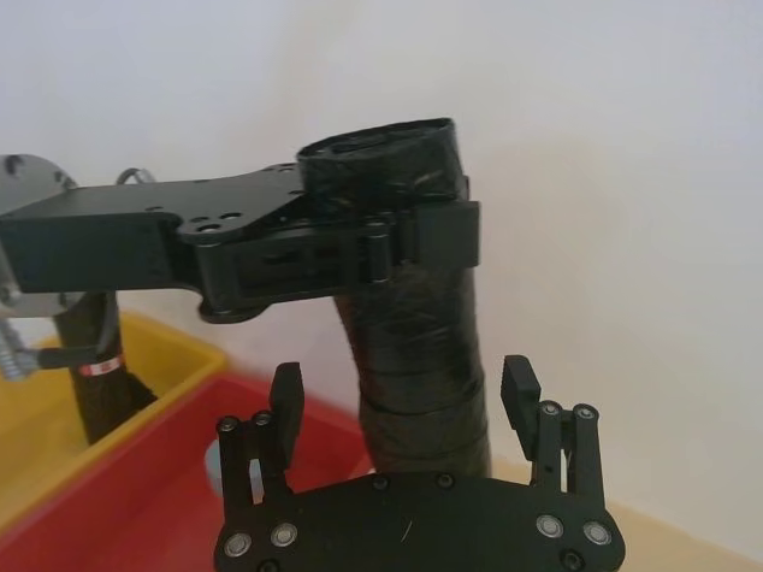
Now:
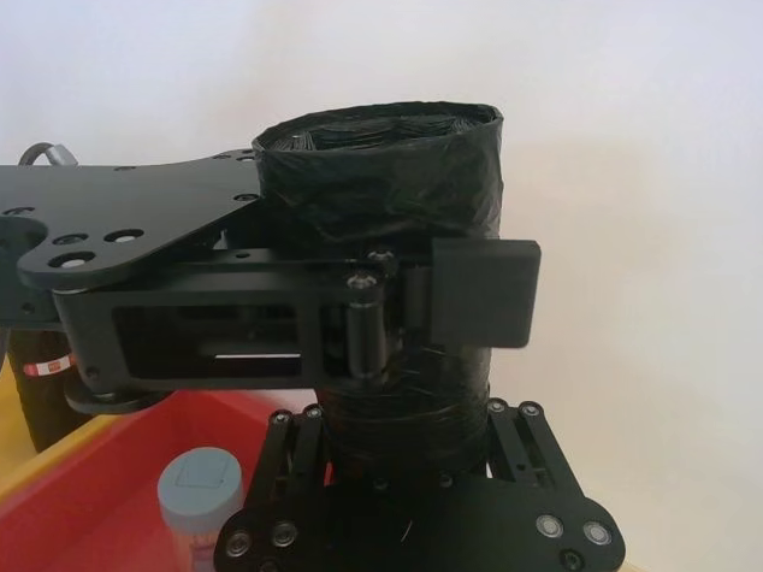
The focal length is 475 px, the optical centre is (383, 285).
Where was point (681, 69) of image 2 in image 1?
[609, 82]
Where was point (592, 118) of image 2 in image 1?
[546, 123]
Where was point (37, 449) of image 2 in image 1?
[90, 443]
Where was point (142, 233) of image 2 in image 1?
[240, 214]
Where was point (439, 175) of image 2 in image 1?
[419, 168]
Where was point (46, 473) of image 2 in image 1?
[108, 455]
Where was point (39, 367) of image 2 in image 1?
[92, 368]
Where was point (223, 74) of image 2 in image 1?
[242, 105]
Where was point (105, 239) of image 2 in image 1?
[220, 218]
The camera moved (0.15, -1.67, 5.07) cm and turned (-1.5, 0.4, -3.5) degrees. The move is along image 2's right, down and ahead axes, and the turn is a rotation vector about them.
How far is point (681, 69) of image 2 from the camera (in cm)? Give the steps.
In image 1: (609, 82)
Lens distortion: small
Corrected for the turn = (609, 82) rotated by (1.5, -0.4, 3.5) degrees = (620, 82)
Disparity in x = 620 − 681 = -61 px
Pixels from centre = 620 − 383 = 237 px
Depth = (focal length × move right − pixels from centre × move ahead) ÷ disparity = (475 × 0.15 − 237 × 5.07) ÷ (-61) = (71.25 − 1201.59) ÷ (-61) = -1130.34 ÷ (-61) = 18.5 cm
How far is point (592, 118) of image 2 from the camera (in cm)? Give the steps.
In image 1: (546, 123)
Lens distortion: small
Corrected for the turn = (546, 123) rotated by (1.5, -0.4, 3.5) degrees = (554, 120)
Disparity in x = 554 − 592 = -38 px
Pixels from centre = 554 − 383 = 171 px
Depth = (focal length × move right − pixels from centre × move ahead) ÷ disparity = (475 × 0.15 − 171 × 5.07) ÷ (-38) = (71.25 − 866.97) ÷ (-38) = -795.72 ÷ (-38) = 20.9 cm
